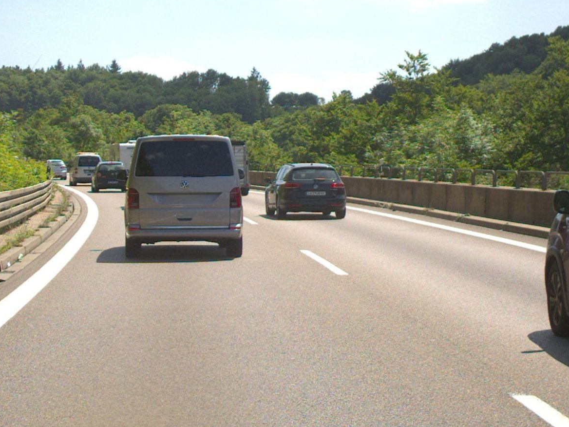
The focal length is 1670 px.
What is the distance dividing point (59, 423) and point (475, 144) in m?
64.4

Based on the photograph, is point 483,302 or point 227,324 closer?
point 227,324

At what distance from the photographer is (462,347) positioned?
1392 centimetres

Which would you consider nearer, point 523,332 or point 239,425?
point 239,425

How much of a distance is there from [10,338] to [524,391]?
5135 millimetres

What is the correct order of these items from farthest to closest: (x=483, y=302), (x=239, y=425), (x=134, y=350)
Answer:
(x=483, y=302)
(x=134, y=350)
(x=239, y=425)

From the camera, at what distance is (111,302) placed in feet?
59.3

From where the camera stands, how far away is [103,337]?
1453 centimetres

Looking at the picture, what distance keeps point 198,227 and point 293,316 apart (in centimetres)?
884

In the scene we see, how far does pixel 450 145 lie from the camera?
7839cm

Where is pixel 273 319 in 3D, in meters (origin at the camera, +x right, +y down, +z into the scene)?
(-0.11, 1.02, 16.26)

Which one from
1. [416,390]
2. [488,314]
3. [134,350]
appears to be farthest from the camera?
[488,314]

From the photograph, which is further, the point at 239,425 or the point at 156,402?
the point at 156,402

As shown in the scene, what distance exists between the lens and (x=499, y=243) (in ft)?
100

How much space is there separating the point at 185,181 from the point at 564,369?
13.3 meters

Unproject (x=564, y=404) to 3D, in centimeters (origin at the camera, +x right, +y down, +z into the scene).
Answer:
(178, 120, 1072)

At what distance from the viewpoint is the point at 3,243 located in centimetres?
2742

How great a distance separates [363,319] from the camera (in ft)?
53.7

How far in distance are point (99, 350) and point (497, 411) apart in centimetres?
426

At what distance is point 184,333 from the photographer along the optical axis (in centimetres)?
1491

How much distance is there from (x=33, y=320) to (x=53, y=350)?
2.48m

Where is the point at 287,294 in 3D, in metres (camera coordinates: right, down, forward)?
(0.04, 0.93, 19.25)

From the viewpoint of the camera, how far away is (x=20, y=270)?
23312mm
